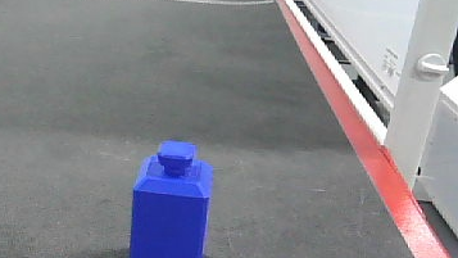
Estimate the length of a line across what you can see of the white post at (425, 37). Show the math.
Physical size ≈ 3.9 cm
Edges: (410, 33), (452, 44)
Size in the image = √((452 - 410)² + (44 - 33)²) = 43 px
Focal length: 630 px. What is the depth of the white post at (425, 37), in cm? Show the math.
Distance = focal length · physical size / size in the image = 630 · 3.9 / 43 = 57.1 cm
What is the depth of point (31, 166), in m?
0.547
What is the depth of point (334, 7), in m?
1.016
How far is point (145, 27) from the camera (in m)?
1.037
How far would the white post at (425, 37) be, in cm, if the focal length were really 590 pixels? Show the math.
Distance = focal length · physical size / size in the image = 590 · 3.9 / 43 = 53.5 cm
